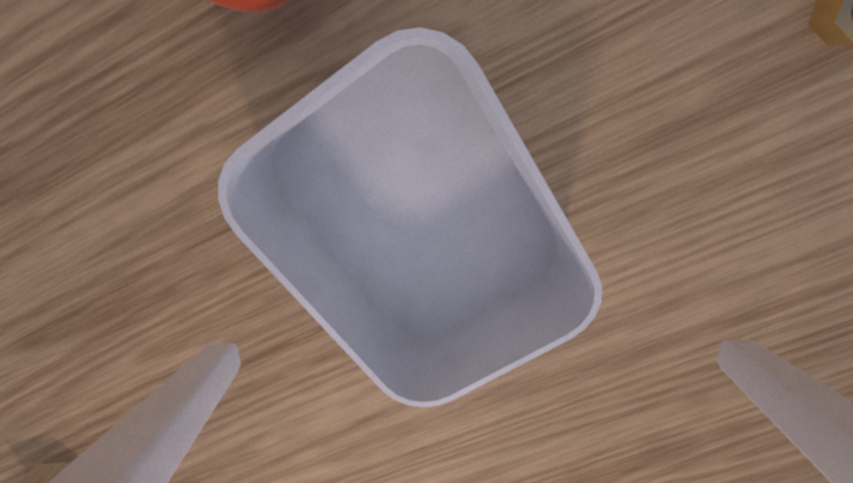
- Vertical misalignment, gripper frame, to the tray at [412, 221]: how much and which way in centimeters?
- up by 0.6 centimetres
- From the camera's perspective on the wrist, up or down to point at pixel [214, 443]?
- down
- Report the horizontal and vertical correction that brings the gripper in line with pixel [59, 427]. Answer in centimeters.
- left by 19.4 centimetres, down by 10.3 centimetres
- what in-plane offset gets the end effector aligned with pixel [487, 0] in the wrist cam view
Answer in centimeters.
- right by 0.8 centimetres, up by 8.2 centimetres
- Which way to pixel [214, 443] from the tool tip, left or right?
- left
